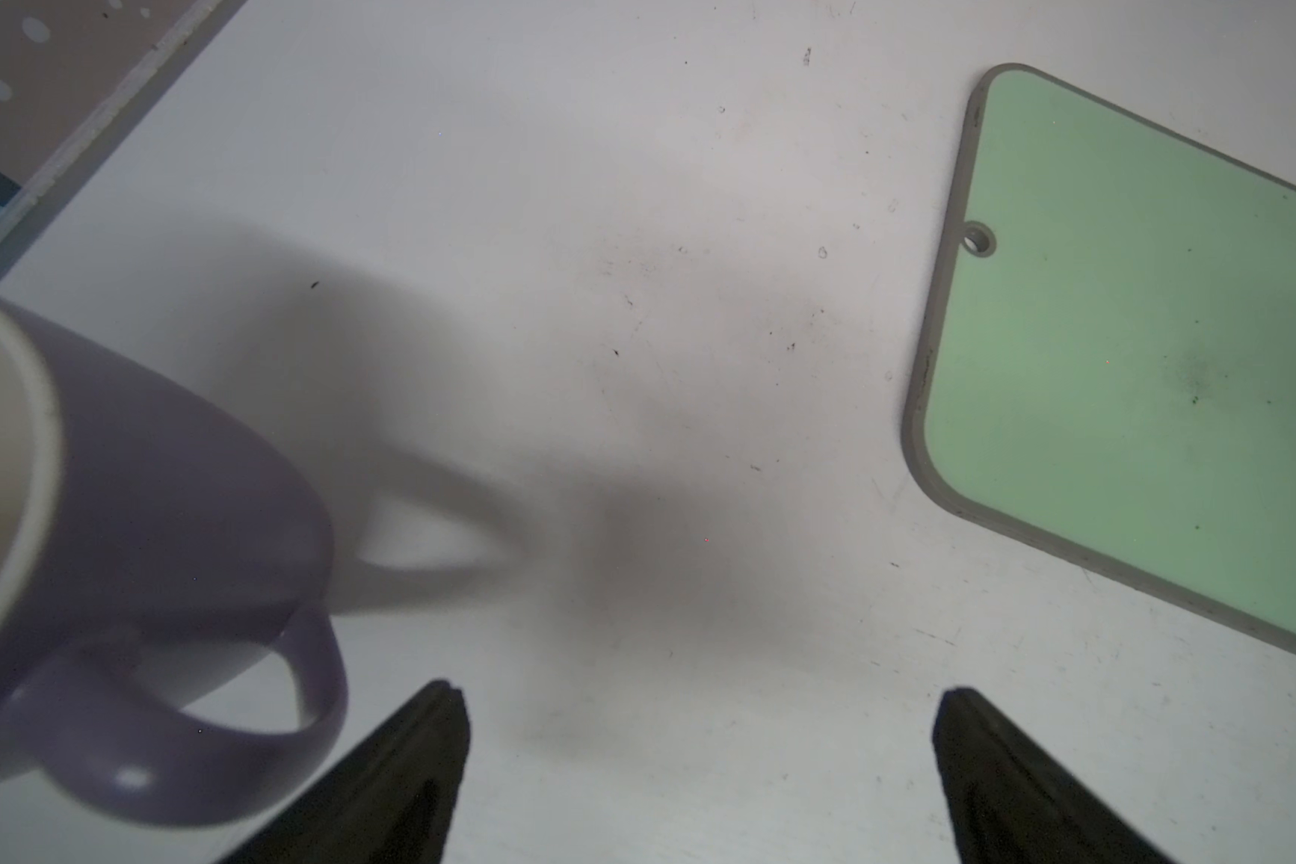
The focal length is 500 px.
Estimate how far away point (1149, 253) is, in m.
0.245
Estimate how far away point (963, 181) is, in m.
0.242
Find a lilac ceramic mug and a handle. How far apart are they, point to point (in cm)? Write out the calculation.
Lilac ceramic mug: pixel (164, 533), depth ≈ 9.1 cm
Handle: pixel (149, 763), depth ≈ 7.0 cm
Offset in the image plane ≈ 3.3 cm
Depth offset = 9.1 - 7.0 = 2.1 cm
Straight-line distance = √(offset in the image plane² + depth offset²) = √(3.3² + 2.1²) = 3.9 cm
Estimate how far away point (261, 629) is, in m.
0.127
